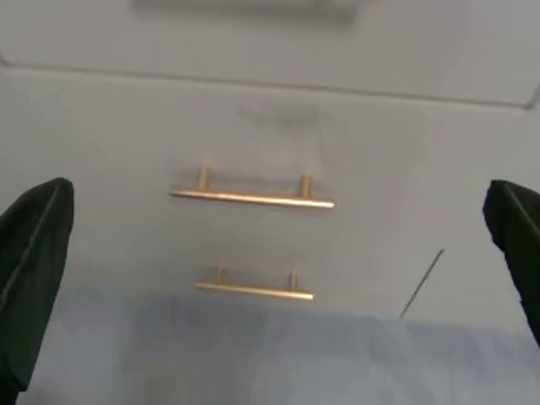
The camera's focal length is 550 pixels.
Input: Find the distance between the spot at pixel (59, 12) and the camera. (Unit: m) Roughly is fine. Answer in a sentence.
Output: The camera is separated from the spot at pixel (59, 12) by 0.37 m.
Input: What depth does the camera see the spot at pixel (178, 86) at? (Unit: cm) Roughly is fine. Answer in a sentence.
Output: Measured from the camera, the spot at pixel (178, 86) is 43 cm away.
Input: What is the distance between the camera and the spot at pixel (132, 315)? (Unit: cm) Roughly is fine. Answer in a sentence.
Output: Measured from the camera, the spot at pixel (132, 315) is 86 cm away.
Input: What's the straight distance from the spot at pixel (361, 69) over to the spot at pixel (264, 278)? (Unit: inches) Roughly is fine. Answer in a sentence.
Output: A straight line from the spot at pixel (361, 69) to the spot at pixel (264, 278) would be 17 in long.
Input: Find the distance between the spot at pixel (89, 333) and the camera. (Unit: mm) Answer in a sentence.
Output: The camera sees the spot at pixel (89, 333) at a depth of 847 mm.
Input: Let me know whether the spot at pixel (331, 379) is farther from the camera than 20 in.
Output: Yes.
